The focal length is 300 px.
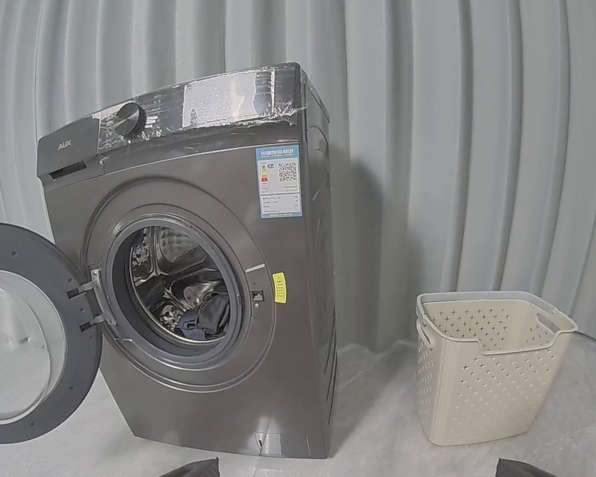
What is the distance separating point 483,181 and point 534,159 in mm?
217

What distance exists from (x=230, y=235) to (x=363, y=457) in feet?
2.054

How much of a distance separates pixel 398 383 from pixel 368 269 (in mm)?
415

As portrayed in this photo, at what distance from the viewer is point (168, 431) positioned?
2.249 feet

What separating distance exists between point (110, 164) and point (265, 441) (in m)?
0.688

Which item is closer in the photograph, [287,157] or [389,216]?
[287,157]

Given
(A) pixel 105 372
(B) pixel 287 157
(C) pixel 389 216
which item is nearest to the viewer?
(B) pixel 287 157

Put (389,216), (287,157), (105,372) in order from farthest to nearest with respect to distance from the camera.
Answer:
1. (389,216)
2. (105,372)
3. (287,157)

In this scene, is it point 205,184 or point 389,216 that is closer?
point 205,184

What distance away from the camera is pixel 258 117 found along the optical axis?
46.0 centimetres

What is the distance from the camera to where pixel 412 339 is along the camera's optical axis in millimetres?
1095

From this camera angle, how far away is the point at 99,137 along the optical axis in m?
0.527

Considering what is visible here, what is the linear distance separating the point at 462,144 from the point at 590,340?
1094 millimetres

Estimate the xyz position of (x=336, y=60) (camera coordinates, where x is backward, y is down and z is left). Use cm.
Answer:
(-94.1, -59.2, -10.7)

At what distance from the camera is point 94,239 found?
0.594 metres

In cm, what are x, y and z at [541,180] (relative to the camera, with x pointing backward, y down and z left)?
(-85.9, -25.7, -84.1)

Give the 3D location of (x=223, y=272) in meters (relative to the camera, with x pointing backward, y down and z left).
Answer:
(-0.540, 0.058, 0.135)

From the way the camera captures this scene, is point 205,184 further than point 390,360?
No

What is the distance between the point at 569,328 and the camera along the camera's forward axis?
0.510 m

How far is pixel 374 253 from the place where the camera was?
1005mm

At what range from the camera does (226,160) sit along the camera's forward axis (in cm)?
49.3

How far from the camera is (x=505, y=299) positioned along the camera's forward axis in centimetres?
72.9

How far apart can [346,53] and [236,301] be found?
88.4cm
